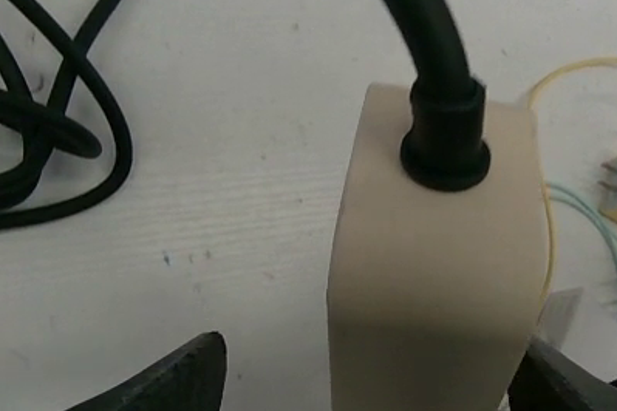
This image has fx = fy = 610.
Prompt: Is the power strip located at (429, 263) on the left or right of the gripper as seen in the photo?
Response: right

